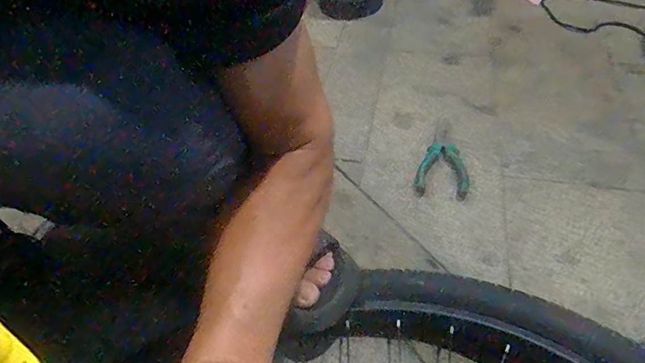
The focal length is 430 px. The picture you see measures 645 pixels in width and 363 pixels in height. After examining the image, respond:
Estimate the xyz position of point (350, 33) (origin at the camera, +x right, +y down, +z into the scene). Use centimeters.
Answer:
(5.6, -29.5, 86.5)

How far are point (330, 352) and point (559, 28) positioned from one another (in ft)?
2.54

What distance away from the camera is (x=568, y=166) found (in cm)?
63.5

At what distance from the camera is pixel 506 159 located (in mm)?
641

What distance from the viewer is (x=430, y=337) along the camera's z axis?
45.7 cm

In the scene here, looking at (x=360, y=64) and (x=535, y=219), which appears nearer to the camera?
(x=535, y=219)

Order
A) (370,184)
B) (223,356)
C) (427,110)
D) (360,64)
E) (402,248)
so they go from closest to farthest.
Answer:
1. (223,356)
2. (402,248)
3. (370,184)
4. (427,110)
5. (360,64)

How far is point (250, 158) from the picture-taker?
358mm

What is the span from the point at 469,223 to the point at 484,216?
2.3 cm

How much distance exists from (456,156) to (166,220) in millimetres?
425

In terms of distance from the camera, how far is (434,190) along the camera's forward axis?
2.001ft

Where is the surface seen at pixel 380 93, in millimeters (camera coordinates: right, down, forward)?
(99, -151, 749)

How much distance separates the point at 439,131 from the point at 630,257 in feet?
0.99

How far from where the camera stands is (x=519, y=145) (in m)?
0.66

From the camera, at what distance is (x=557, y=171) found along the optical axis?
62.9cm

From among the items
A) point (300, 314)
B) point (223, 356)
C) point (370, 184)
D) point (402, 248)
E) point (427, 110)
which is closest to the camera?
point (223, 356)

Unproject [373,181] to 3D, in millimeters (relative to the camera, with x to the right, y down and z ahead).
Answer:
(74, 0, 629)

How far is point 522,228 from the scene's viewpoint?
0.57m

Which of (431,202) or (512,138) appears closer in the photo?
(431,202)

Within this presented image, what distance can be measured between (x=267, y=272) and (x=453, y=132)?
1.583 ft

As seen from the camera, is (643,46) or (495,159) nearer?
(495,159)

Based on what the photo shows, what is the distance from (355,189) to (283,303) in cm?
34.8

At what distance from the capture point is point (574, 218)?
22.55 inches
